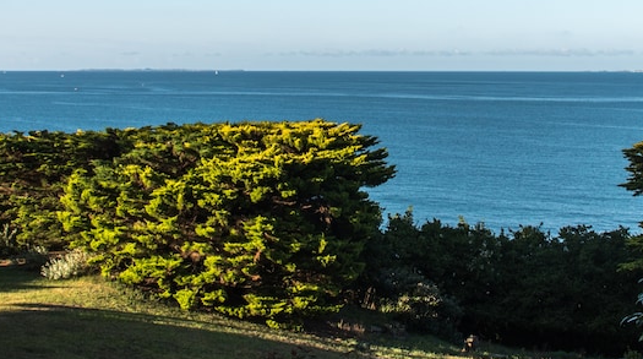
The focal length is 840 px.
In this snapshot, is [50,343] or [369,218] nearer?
[50,343]

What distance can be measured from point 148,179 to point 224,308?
2.80m

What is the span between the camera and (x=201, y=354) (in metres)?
11.9

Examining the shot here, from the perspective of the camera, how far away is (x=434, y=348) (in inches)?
626

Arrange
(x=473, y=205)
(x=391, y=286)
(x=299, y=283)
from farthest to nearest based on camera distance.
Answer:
(x=473, y=205) → (x=391, y=286) → (x=299, y=283)

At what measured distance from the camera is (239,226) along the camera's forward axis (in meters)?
15.6

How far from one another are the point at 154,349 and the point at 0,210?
35.8 feet

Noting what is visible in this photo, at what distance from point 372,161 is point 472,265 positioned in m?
3.98

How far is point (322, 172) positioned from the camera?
1569cm

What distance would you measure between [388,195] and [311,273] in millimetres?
35796

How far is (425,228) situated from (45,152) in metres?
8.72

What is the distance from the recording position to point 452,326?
17978 millimetres

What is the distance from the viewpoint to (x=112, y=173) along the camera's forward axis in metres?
17.1

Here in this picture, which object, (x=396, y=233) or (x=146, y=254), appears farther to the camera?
(x=396, y=233)

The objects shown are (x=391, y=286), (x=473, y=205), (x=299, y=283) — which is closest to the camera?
(x=299, y=283)

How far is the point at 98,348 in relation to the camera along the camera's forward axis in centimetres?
1138

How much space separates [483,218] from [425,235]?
22.7 metres

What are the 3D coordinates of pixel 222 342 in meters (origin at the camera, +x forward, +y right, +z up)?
(13.01, -1.44, -2.42)

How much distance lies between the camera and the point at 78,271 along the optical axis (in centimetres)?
1809

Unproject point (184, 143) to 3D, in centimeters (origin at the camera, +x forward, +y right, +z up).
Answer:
(1652, -257, 69)

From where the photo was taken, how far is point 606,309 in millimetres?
17638

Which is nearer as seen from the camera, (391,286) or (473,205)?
(391,286)

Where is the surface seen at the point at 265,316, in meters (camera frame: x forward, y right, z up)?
(15.72, -0.99, -2.48)
